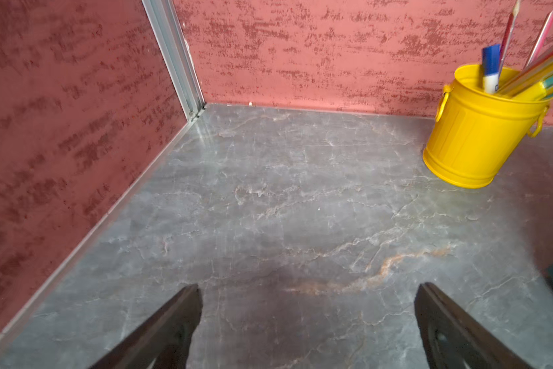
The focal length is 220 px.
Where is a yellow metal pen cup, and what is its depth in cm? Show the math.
Position in the image: (482, 125)
Opposite edges: (455, 185), (498, 95)
Size in pixels = √((498 − 455)² + (185 − 95)²) = 100 px
Actual size ≈ 11.2 cm
Distance = focal length × actual size ÷ size in pixels = 220 × 11.2 ÷ 100 = 24.6 cm
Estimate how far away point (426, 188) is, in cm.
29.3
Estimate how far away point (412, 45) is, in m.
0.372
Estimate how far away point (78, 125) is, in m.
0.274
